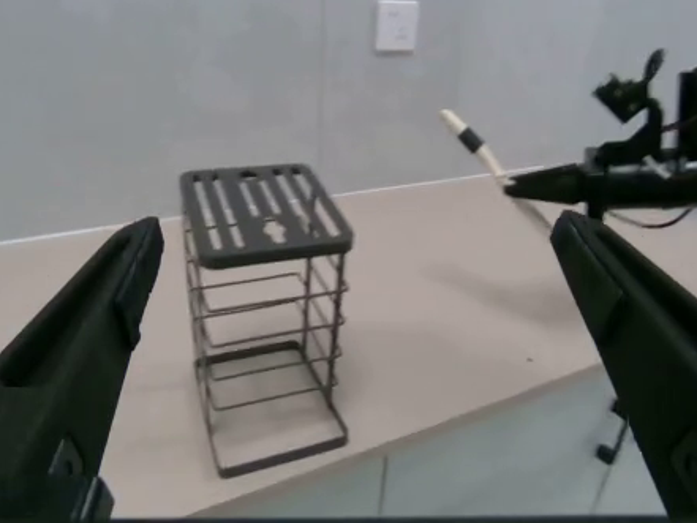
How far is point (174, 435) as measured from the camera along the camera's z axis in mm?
450

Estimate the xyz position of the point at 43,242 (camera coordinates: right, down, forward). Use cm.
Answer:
(-48.6, -3.0, 79.6)

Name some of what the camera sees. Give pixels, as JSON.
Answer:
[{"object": "utensil", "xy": [476, 142]}]

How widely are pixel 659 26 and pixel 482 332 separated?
104.5 cm

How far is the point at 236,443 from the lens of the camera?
44.4 centimetres

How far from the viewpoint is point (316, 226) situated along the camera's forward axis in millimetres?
387

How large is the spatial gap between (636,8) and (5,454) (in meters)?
1.42

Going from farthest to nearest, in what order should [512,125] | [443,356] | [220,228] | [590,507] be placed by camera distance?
1. [512,125]
2. [590,507]
3. [443,356]
4. [220,228]

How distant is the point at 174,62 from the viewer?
0.80m

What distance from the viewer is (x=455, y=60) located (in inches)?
40.24

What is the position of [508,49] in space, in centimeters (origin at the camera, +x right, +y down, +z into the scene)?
(32.3, -43.1, 106.1)

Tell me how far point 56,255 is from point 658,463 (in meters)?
0.83

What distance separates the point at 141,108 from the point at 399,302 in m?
0.51

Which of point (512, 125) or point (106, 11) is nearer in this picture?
point (106, 11)

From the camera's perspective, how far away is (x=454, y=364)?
1.870 feet

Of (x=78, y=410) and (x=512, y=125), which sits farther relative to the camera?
(x=512, y=125)

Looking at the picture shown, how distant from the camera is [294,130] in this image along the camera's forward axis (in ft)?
3.12

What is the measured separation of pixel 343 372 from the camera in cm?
54.5
